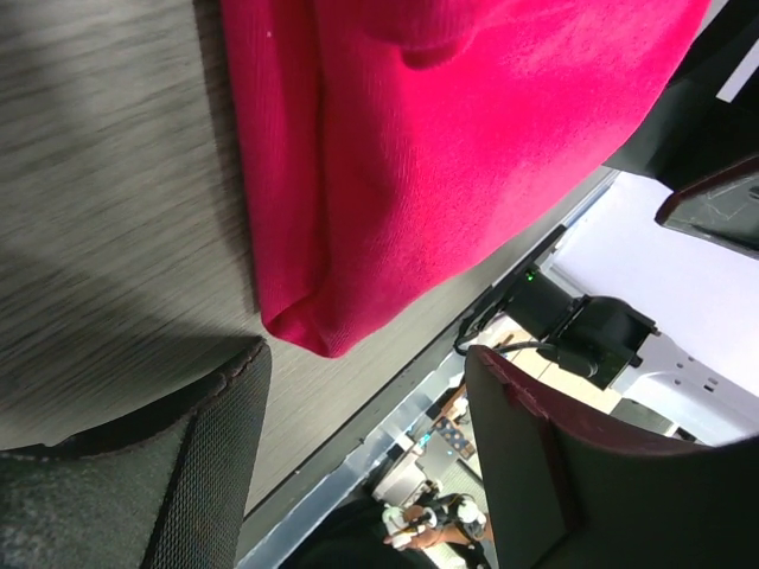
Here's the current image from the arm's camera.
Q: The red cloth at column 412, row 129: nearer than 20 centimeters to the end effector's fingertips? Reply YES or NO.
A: YES
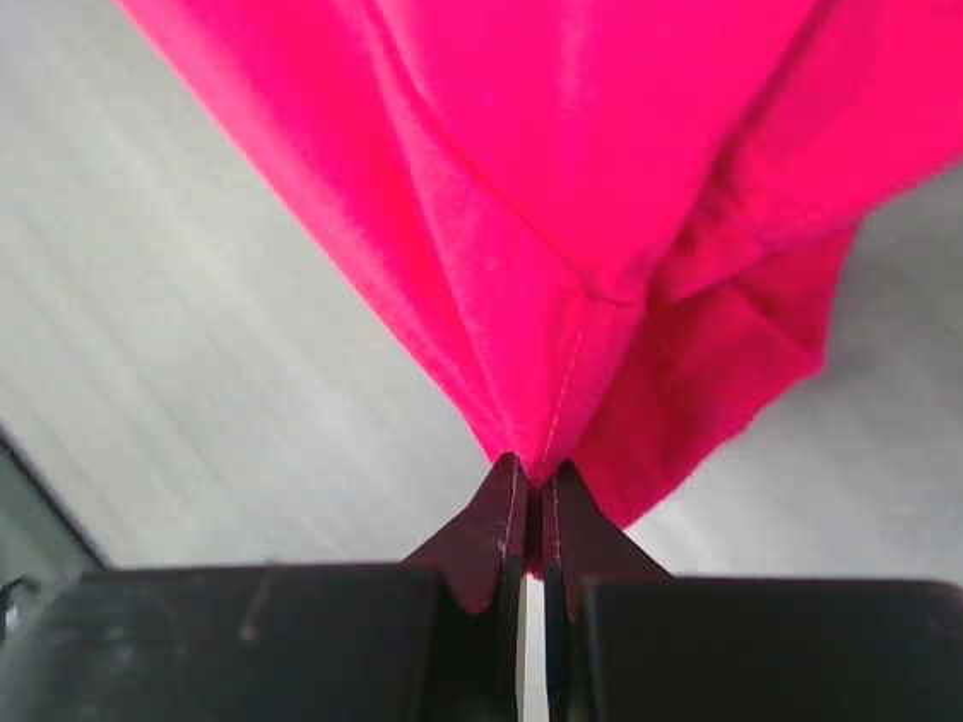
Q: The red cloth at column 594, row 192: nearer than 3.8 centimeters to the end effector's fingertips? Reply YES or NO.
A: NO
